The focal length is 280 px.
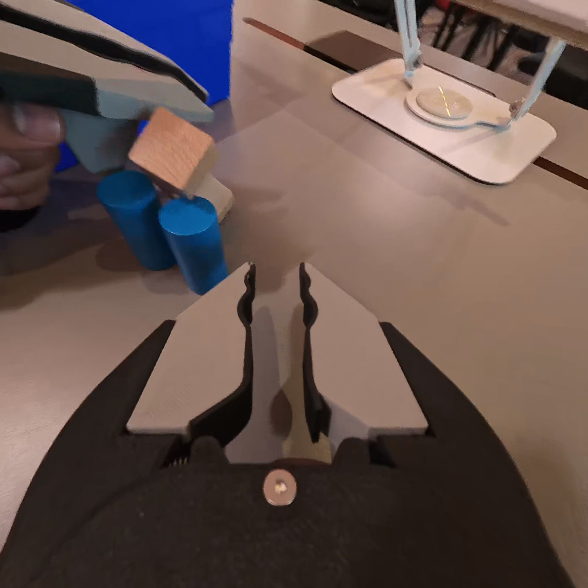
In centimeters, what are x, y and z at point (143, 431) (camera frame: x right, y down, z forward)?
(-3.4, 3.0, 6.1)

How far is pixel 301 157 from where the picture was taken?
0.916ft

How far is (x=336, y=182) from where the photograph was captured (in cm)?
26.4

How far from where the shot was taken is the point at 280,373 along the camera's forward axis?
0.170 metres

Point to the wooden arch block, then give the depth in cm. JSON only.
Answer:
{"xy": [171, 152], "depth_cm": 13.2}

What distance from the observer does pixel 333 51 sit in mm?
409

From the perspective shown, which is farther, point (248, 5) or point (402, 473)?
point (248, 5)

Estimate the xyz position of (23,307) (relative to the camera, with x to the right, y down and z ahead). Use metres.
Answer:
(-0.174, 0.009, 0.172)

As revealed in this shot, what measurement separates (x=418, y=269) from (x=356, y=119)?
0.678 feet

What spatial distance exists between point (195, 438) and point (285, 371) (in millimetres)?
111

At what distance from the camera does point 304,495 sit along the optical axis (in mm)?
49

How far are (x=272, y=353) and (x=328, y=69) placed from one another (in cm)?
39.9

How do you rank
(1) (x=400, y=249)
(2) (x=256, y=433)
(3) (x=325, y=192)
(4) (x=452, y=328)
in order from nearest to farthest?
1. (2) (x=256, y=433)
2. (4) (x=452, y=328)
3. (1) (x=400, y=249)
4. (3) (x=325, y=192)

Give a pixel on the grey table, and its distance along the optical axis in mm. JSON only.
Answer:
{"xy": [416, 283], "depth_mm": 216}

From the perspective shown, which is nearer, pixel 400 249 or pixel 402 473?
pixel 402 473

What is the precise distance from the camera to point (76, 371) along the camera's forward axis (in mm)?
157

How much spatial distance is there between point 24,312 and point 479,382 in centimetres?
28.7

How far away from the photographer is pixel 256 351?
0.576 ft

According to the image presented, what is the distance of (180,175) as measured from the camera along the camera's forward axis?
132 mm
